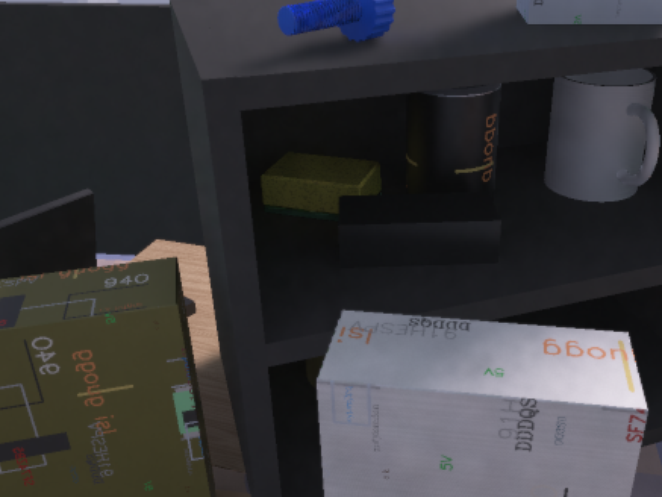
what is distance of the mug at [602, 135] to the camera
0.563 m.

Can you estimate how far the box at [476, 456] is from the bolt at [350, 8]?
0.255 m.

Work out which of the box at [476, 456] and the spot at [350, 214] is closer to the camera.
The box at [476, 456].

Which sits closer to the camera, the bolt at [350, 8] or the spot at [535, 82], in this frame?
The bolt at [350, 8].

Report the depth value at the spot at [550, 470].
0.353 m.

